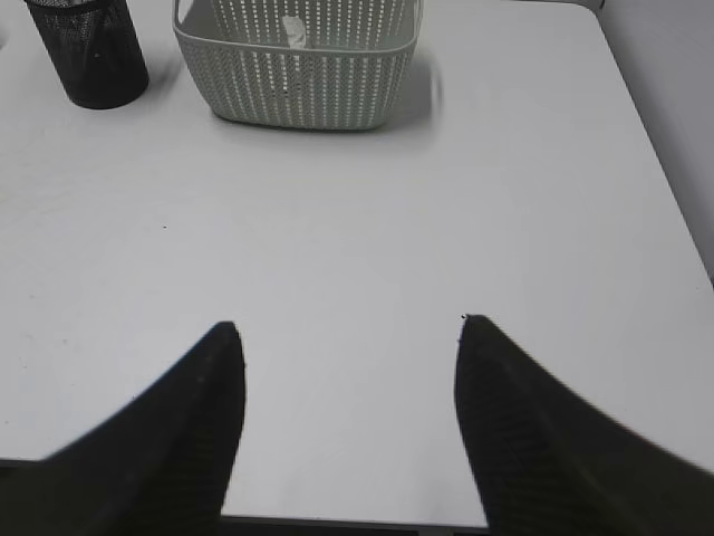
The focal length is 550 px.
If the end effector travels 60 cm straight along where it's pointed, does it stop short of the basket at column 340, row 83? (Y/N)
Answer:
N
In the gripper's own coordinates, how far up or down is the basket at column 340, row 83 from its approach axis? (in centimetres) A rough figure will do.
Answer:
Up by 1 cm
